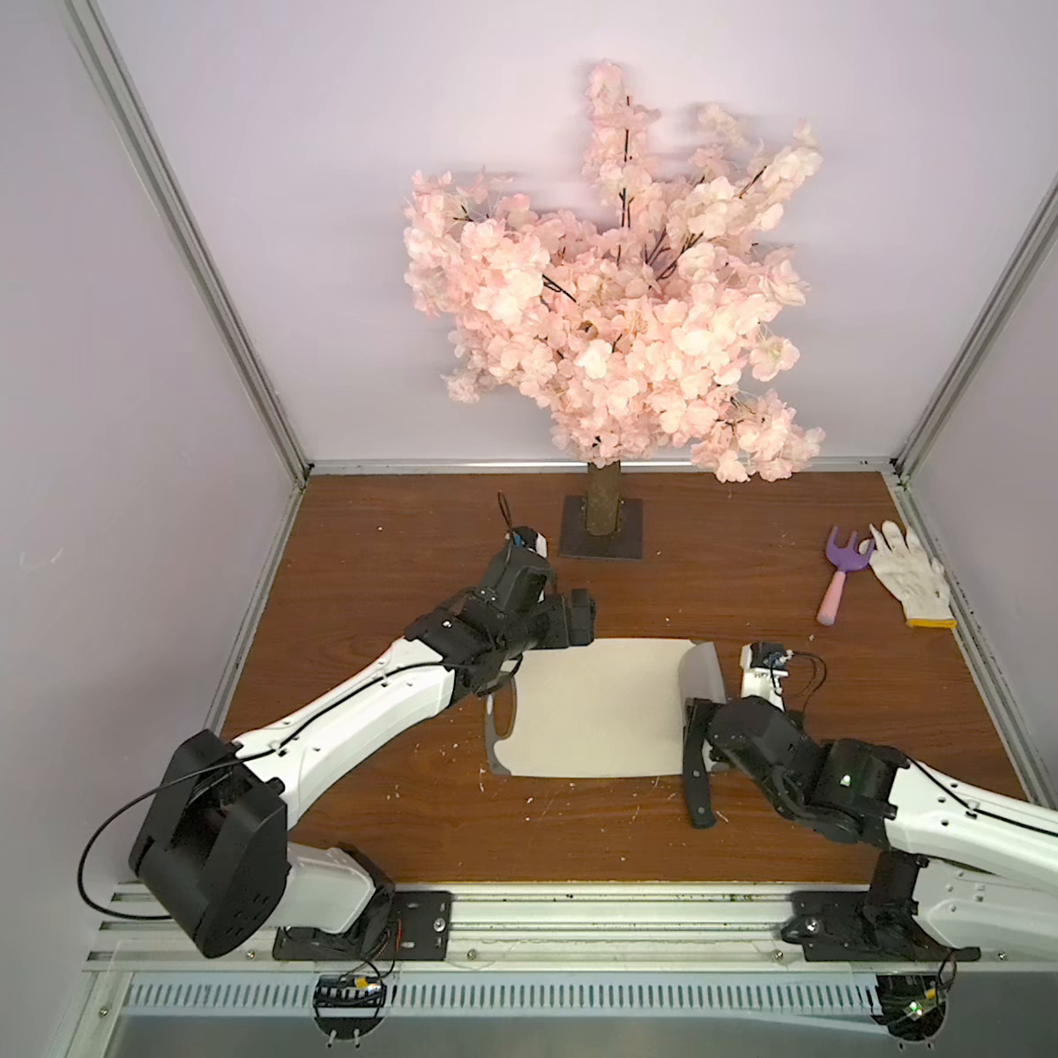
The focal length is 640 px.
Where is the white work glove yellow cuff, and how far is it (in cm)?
(921, 584), 105.4 cm
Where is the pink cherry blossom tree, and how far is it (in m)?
(646, 317), 0.659 m
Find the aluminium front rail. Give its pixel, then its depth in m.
(488, 927), 0.762 m
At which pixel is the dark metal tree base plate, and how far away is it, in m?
(576, 538), 1.125 m
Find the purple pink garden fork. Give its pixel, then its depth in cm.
(849, 557), 107.5 cm
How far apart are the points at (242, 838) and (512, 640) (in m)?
0.310
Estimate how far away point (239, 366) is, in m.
1.054
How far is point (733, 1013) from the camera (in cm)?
70.3
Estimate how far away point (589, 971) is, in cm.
72.8
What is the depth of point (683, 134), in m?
0.791
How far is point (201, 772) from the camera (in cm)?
43.4
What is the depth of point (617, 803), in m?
0.845
